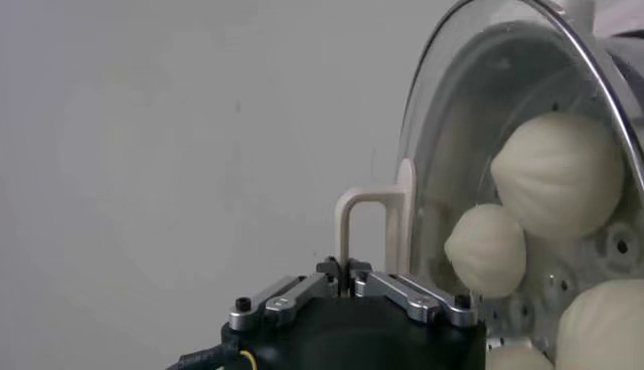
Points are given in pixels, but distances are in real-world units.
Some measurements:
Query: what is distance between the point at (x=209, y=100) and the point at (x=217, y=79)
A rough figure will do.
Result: 0.03 m
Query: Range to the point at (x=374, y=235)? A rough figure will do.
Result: 0.53 m
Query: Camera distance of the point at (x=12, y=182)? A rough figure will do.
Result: 0.53 m
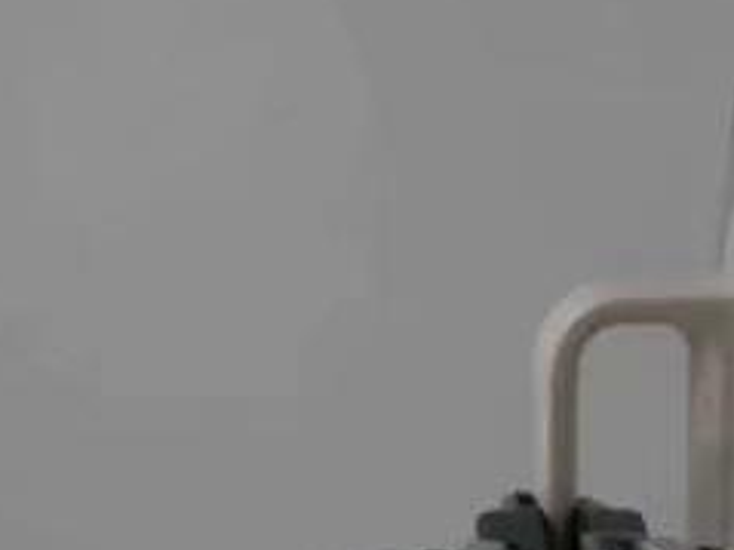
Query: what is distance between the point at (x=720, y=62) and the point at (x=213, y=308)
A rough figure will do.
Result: 0.31 m
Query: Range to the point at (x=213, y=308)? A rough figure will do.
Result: 0.59 m
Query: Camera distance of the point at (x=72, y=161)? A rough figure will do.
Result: 0.59 m
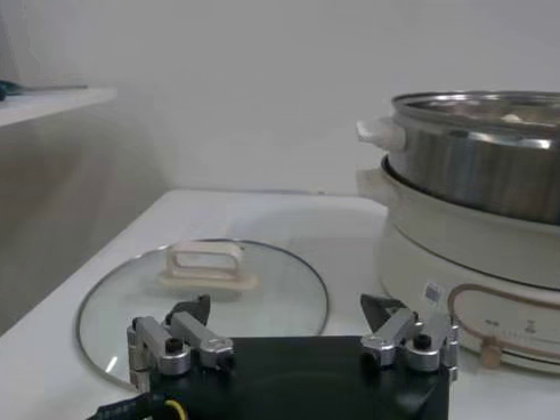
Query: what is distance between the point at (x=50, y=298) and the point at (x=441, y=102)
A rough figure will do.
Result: 0.54 m
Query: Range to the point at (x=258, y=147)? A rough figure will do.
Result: 0.75 m
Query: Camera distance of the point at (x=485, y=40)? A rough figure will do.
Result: 0.64 m
